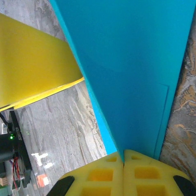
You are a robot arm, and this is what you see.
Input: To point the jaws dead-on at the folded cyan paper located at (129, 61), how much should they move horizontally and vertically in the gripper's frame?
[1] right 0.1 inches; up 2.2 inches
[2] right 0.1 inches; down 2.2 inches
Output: 1
